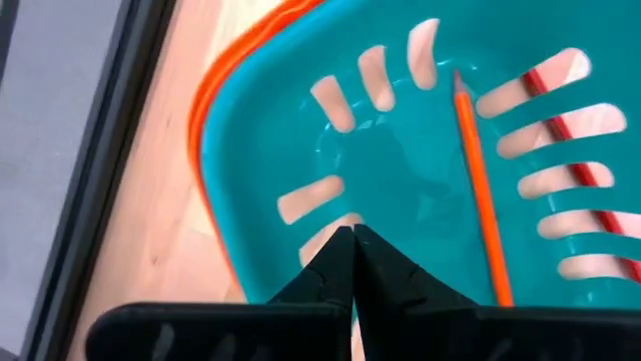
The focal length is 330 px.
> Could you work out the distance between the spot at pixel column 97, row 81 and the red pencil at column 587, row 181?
Approx. 30.8 cm.
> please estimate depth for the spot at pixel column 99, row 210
Approx. 22.3 cm.
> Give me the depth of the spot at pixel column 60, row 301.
Approx. 22.3 cm.
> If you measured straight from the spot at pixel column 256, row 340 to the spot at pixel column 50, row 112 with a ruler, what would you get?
Approx. 27.1 cm.
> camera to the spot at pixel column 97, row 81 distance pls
Approx. 21.3 cm.
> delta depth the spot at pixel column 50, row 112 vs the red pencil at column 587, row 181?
Approx. 4.2 cm.
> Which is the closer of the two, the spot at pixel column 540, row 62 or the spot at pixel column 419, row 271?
The spot at pixel column 419, row 271.
